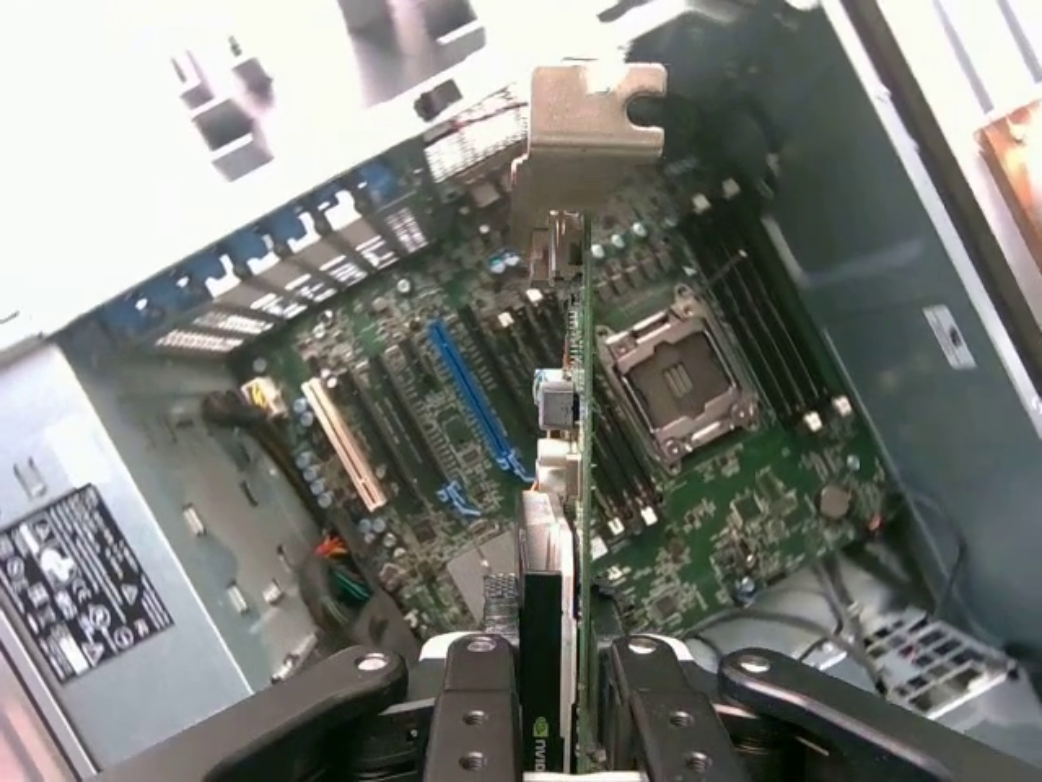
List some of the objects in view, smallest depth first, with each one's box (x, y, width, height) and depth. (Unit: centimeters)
- metal computer case: [0, 2, 1042, 770]; 30.6 cm
- green motherboard: [238, 173, 649, 464]; 39.8 cm

